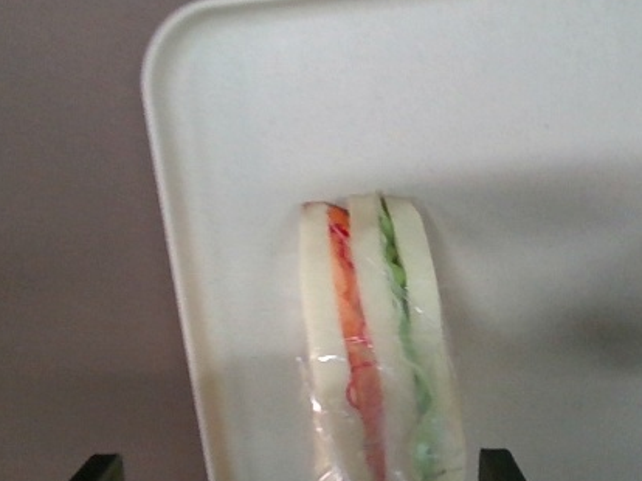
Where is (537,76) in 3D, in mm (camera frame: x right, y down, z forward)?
(81, -61, 222)

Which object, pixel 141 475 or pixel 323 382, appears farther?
pixel 141 475

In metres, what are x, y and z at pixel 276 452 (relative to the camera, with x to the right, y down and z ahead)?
(-0.020, 0.098, 0.280)

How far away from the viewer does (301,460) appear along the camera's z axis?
27.9 cm

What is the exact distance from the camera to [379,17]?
0.747ft

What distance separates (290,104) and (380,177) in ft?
0.152

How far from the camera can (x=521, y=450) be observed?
0.259m

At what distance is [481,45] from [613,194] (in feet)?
0.251

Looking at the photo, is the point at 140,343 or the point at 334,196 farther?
the point at 140,343

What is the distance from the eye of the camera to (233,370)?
0.274 m

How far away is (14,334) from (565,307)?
252mm

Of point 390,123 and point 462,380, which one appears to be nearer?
point 390,123

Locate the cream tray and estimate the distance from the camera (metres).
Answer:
(586, 92), 0.220 metres

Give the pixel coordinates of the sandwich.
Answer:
[385,402]

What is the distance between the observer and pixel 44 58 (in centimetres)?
25.7

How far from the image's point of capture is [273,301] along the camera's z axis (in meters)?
0.263

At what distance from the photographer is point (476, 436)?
10.29 inches

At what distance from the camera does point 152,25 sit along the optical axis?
24.6cm

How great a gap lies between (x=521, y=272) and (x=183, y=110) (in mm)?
153
